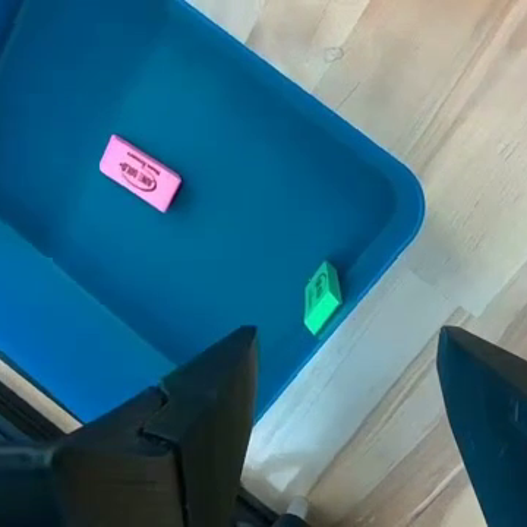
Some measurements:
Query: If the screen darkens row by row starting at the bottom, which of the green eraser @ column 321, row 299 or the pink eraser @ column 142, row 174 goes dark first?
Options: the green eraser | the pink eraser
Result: the green eraser
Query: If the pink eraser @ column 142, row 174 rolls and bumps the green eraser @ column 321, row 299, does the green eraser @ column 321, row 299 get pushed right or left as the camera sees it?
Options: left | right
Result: right
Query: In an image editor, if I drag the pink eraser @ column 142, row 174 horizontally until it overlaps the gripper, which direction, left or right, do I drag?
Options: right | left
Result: right
